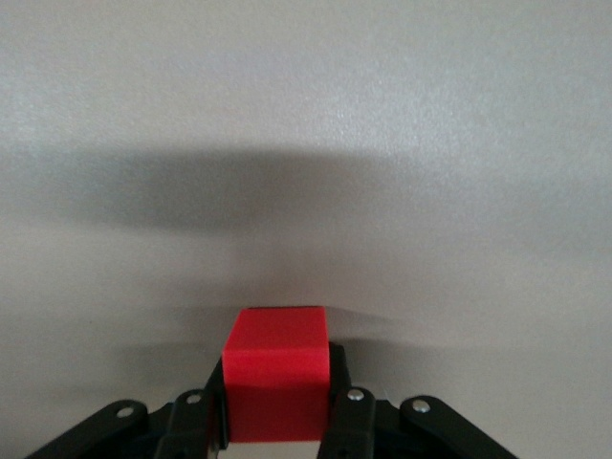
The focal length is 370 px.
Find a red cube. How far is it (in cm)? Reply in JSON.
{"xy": [274, 358], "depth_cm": 12.1}
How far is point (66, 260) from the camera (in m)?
0.151
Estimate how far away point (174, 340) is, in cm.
15.7
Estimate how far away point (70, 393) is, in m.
0.163
